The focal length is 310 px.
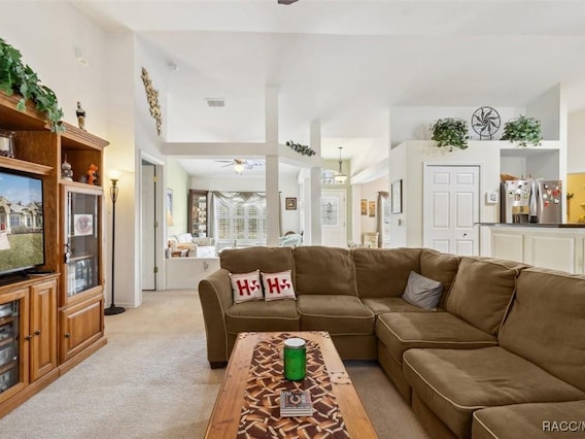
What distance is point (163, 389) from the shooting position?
2162 millimetres

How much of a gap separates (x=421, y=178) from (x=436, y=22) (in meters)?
2.39

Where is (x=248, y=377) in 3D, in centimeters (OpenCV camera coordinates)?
(-21, 77, 150)

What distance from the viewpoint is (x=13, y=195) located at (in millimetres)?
2074

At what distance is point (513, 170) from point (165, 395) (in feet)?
22.1

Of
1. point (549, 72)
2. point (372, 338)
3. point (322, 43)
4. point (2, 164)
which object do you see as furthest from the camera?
point (549, 72)

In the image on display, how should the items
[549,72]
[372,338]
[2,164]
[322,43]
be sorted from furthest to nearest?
[549,72] → [322,43] → [372,338] → [2,164]

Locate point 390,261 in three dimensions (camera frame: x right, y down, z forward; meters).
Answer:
(0.97, 0.41, 3.07)

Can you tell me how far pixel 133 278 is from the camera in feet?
13.6

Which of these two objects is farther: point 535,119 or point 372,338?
point 535,119

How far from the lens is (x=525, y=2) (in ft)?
10.9

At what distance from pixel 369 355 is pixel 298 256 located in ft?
3.67

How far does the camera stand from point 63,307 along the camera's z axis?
2.38m

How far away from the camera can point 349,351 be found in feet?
8.04

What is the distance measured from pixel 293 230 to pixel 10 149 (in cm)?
837

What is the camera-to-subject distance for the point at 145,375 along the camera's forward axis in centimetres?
236

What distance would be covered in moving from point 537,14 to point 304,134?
4708mm

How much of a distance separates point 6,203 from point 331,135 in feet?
20.5

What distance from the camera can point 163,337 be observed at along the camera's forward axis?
10.3 feet

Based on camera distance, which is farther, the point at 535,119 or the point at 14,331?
the point at 535,119

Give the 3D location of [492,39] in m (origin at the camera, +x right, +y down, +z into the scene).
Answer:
(2.69, -2.41, 4.18)

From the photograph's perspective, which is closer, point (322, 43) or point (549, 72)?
point (322, 43)

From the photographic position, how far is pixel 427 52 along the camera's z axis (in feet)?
14.5
